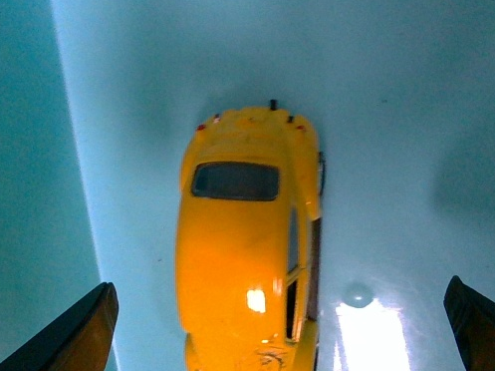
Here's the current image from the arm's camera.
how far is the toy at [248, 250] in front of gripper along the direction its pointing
Around 0.2 inches.
